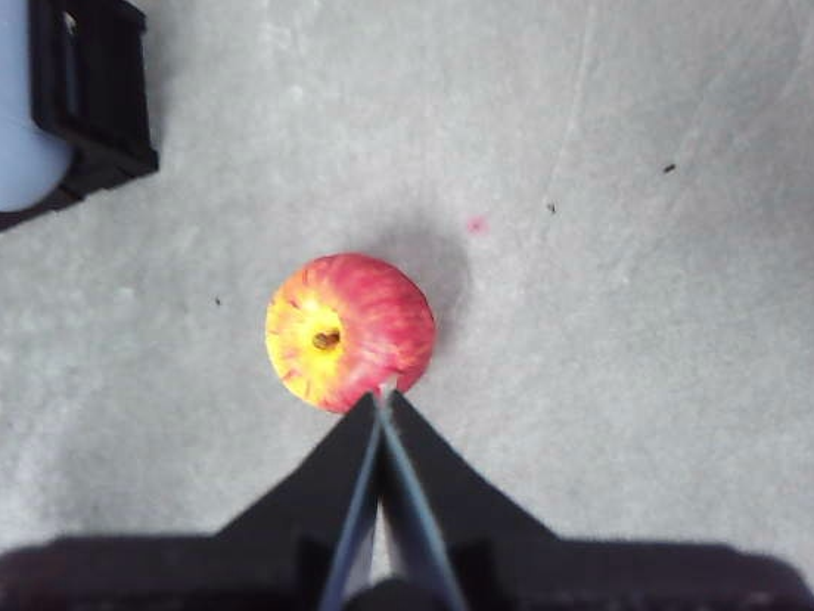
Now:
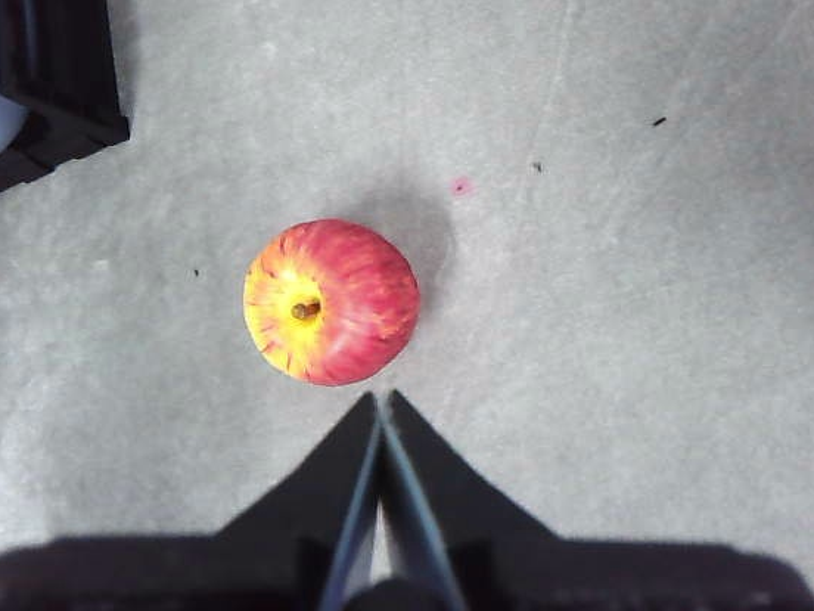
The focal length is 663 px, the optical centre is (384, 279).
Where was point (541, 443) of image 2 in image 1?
[553, 477]
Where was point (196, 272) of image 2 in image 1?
[218, 302]
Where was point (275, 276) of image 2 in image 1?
[297, 307]
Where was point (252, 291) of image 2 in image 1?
[275, 320]
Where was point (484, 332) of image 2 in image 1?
[498, 367]
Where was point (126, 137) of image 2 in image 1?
[154, 170]
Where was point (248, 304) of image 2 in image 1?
[270, 333]
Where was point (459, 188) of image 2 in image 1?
[475, 226]
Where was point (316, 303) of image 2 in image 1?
[336, 333]
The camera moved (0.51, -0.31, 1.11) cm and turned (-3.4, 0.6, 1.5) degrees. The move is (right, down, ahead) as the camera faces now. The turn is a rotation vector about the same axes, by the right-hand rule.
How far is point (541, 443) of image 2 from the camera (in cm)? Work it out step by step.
In image 1: (553, 477)
Lens distortion: small
Without the rotation = (553, 477) rotated by (3.4, -0.6, -1.5) degrees = (548, 430)
Parallax in y = 430 - 443 = -13 px
Pixels from centre = 430 - 279 = 151 px
Depth = (focal length * move down - pixels from centre * move ahead) / parallax = (663 * (-0.31) - 151 * 1.11) / (-13) = (-205.53 - 167.61) / (-13) = -373.14 / (-13) = 28.7 cm
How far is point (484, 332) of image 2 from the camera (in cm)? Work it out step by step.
In image 1: (498, 367)
Lens distortion: small
Without the rotation = (498, 367) rotated by (3.4, -0.6, -1.5) degrees = (492, 324)
Parallax in x = 492 - 484 = 8 px, too small to triangulate
Estimated depth ~ 30.7 cm
